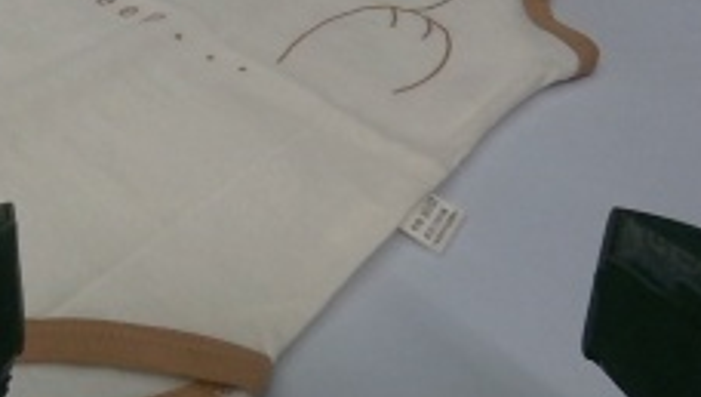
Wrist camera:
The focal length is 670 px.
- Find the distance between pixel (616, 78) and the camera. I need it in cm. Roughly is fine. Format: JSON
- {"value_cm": 27}
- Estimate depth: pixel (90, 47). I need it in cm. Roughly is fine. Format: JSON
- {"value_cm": 23}
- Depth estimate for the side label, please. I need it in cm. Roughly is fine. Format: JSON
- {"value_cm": 20}
